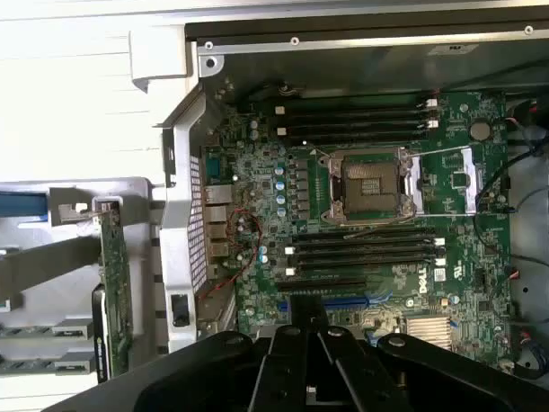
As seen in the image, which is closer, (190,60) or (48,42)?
(190,60)

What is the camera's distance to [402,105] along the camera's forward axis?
355 mm

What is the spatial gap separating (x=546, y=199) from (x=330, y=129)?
25.0 centimetres

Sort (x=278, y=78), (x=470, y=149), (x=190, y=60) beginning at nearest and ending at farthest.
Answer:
(x=190, y=60) → (x=278, y=78) → (x=470, y=149)

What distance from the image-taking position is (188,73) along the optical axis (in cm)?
20.8

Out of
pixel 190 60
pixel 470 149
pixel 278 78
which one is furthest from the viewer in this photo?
pixel 470 149

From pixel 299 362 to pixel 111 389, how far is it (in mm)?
45

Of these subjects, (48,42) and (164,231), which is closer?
(164,231)

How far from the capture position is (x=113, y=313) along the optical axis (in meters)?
0.309

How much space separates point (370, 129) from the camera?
355 millimetres

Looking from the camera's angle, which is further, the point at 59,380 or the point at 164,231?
the point at 59,380

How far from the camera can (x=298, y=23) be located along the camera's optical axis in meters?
0.205

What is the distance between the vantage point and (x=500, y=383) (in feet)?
0.275

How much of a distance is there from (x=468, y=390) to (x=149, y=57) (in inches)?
8.47

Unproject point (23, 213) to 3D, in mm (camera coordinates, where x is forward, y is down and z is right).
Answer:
(309, 7, -220)

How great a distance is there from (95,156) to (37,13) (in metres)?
0.159

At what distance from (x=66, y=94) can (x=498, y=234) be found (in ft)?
1.562

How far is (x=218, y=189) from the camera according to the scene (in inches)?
12.98

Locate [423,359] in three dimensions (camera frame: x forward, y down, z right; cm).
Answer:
(9.5, 4.2, 4.1)

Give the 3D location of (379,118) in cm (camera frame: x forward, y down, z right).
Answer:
(35.5, -8.8, 10.6)

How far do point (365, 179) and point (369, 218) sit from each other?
4.0cm

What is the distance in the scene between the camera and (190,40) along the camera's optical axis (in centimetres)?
20.7

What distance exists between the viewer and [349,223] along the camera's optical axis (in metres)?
0.359
